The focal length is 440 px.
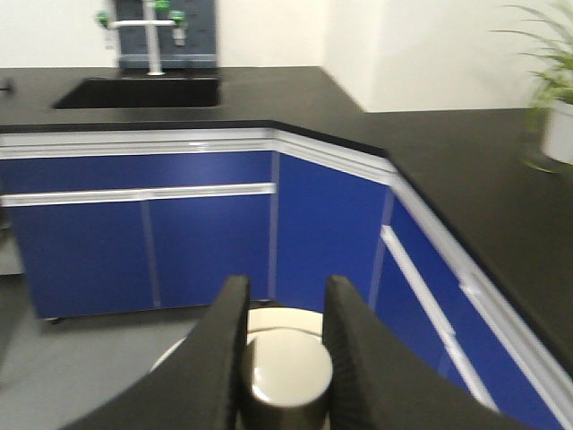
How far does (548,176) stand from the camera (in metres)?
0.937

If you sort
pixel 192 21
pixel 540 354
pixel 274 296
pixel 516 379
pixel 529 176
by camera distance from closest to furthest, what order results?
pixel 540 354 → pixel 516 379 → pixel 529 176 → pixel 274 296 → pixel 192 21

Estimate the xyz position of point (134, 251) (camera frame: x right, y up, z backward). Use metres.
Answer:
(-0.485, -0.169, -1.432)

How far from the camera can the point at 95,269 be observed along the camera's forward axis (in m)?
1.447

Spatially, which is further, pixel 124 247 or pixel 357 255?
pixel 124 247

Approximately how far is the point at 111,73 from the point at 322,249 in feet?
3.530

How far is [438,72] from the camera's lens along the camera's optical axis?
1301mm

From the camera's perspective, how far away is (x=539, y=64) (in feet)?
4.347

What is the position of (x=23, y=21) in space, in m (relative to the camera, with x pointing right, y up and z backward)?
(-1.015, 0.687, -1.734)

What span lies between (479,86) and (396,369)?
1.431m

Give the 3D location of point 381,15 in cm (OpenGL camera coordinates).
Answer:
(26.3, 50.0, -121.7)

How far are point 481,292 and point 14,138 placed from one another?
1203 mm

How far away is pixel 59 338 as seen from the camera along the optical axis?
5.043 feet

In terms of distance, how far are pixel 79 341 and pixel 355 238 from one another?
1017mm

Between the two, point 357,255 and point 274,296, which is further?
point 274,296

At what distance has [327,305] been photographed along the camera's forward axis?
0.369 ft

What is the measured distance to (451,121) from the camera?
4.103ft

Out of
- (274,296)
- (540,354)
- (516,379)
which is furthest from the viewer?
(274,296)

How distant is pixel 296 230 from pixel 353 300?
127.7 centimetres

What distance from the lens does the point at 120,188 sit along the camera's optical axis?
132.0 cm

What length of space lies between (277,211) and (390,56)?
569mm

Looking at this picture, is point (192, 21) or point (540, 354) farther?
point (192, 21)

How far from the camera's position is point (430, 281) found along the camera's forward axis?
91.1 cm
